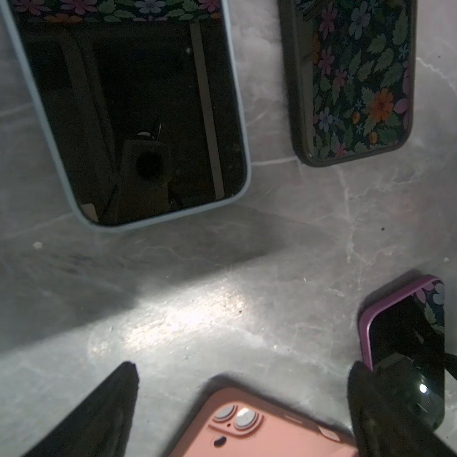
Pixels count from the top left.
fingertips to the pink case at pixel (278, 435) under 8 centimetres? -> no
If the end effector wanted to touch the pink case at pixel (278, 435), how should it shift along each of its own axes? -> 2.3 centimetres right; 9.9 centimetres down; 3.2 centimetres forward
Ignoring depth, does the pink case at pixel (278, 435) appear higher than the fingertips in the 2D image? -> no
